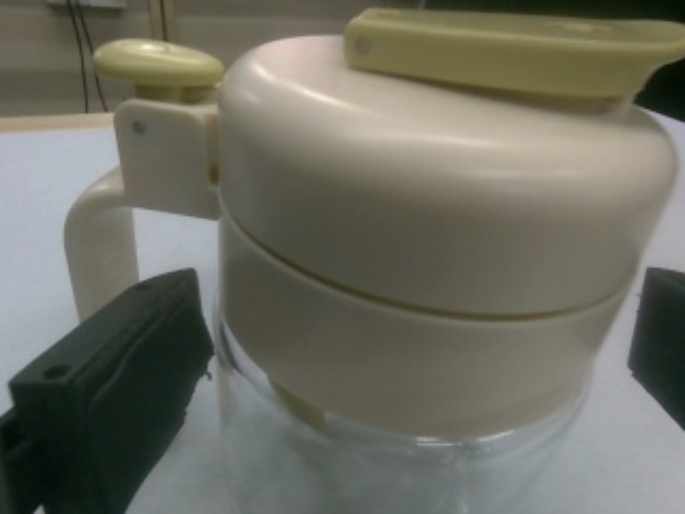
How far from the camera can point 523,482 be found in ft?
0.48

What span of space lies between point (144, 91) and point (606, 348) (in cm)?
20.7

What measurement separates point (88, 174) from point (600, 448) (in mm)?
301

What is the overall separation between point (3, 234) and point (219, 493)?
6.90 inches

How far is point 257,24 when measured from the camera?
54.80 inches

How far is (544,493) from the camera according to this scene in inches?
5.64

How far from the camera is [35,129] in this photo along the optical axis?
380 mm

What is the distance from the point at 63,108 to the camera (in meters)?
1.25

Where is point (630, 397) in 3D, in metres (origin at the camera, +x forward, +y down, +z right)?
(0.179, 0.056, 0.116)

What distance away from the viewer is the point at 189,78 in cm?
8.1

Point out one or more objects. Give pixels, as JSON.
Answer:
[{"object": "jug", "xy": [431, 247]}]

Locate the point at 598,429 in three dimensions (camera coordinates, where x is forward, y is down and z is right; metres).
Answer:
(0.165, 0.064, 0.094)

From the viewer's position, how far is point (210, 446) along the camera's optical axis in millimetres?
149

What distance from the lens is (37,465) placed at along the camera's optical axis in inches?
2.25

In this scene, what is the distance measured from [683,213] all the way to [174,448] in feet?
1.21

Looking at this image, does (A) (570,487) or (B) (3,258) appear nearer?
(A) (570,487)

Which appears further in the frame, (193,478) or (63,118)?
(63,118)

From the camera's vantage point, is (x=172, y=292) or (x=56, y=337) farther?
(x=56, y=337)
